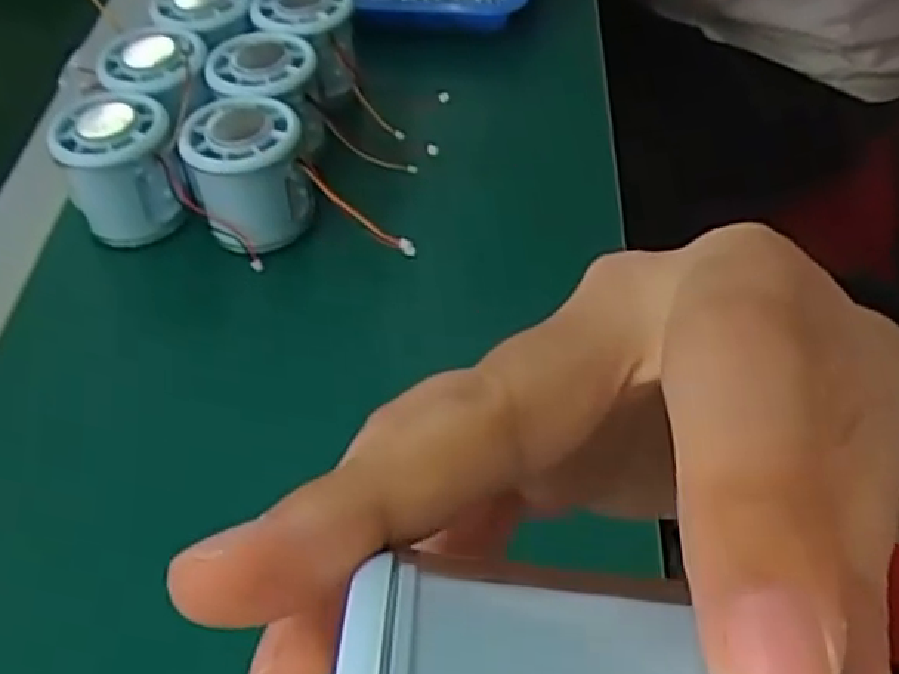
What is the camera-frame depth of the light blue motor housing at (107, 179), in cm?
47.8
